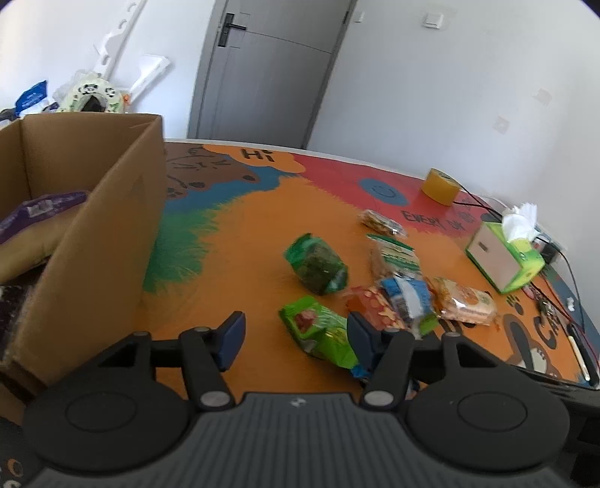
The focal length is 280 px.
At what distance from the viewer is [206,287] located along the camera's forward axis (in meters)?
0.20

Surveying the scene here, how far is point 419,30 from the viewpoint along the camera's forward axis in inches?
35.00

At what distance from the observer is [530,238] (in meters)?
0.34

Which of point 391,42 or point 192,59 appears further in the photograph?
point 192,59

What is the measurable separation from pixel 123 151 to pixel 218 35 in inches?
63.74

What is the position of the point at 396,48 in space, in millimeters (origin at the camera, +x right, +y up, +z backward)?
(486, 996, -1050)

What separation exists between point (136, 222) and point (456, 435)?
161mm

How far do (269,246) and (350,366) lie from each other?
13.8cm

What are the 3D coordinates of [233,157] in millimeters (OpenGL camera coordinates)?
(-96, 139, -391)

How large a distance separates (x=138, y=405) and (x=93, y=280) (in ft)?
0.18

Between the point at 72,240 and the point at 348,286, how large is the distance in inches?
8.38

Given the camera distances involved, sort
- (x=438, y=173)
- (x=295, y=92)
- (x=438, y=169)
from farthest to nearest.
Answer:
(x=295, y=92) > (x=438, y=169) > (x=438, y=173)

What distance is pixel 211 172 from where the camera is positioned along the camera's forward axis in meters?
0.34

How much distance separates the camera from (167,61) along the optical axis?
1.17 m

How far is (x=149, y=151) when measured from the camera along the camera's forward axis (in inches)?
5.78

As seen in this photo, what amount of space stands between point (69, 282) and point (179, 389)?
0.09 metres

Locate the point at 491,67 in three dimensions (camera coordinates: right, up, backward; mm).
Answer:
(675, 639, -636)

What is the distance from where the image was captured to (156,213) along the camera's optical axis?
17.2 cm

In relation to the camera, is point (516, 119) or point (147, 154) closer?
point (147, 154)

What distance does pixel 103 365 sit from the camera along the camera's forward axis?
68 mm

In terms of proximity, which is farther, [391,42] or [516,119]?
[391,42]

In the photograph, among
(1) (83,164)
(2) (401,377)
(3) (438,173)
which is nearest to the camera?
(2) (401,377)

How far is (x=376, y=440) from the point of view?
0.152ft
